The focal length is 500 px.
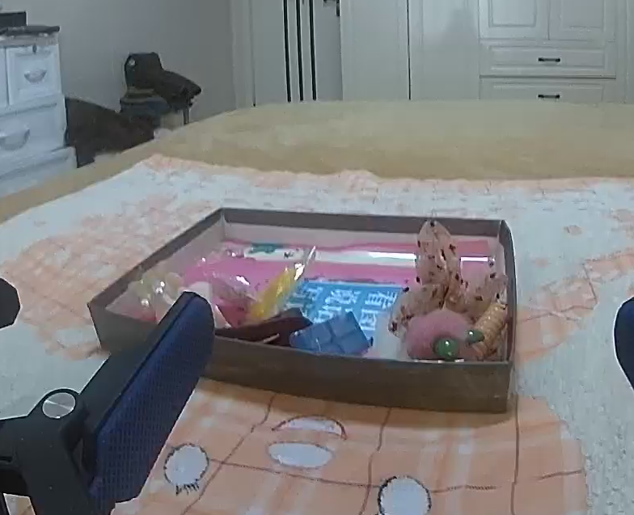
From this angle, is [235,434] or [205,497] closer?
[205,497]

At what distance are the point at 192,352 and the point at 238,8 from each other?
12.164 ft

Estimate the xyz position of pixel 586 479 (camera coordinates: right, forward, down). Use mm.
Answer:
(124, 203, 117)

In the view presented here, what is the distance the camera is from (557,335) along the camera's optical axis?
1.062 feet

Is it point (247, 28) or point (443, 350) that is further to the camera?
point (247, 28)

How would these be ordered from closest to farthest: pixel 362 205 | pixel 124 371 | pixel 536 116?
pixel 124 371
pixel 362 205
pixel 536 116

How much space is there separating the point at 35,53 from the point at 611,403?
6.085 feet

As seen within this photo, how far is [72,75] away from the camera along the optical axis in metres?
2.046

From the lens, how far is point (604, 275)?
385mm

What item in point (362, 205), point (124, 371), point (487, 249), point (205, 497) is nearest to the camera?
point (124, 371)

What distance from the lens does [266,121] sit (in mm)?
1397

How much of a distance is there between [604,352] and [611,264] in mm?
143

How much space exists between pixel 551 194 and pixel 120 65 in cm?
239.7

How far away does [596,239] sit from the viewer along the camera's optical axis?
1.468ft

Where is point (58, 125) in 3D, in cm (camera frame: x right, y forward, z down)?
(-97.8, 162.2, -42.8)

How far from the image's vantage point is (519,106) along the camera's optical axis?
1.489 metres

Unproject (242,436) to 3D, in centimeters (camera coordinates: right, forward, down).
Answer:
(-4.6, 27.3, 10.4)

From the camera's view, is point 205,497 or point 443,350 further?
point 443,350

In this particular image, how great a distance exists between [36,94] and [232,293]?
158.2cm

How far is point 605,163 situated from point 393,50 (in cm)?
209.6

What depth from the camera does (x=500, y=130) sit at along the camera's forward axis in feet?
3.567

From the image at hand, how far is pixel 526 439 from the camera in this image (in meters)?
0.241

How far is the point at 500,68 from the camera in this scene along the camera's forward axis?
244.0cm
